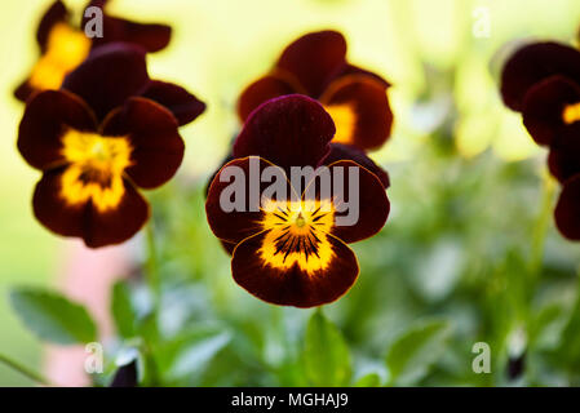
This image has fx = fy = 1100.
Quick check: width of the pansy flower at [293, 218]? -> ~3.2 centimetres
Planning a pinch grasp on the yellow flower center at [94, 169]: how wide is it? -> ~1.4 centimetres
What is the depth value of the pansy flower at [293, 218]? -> ~19.9 centimetres
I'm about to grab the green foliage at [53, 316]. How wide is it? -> ~1.0 centimetres
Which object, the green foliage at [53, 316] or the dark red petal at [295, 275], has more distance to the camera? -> the green foliage
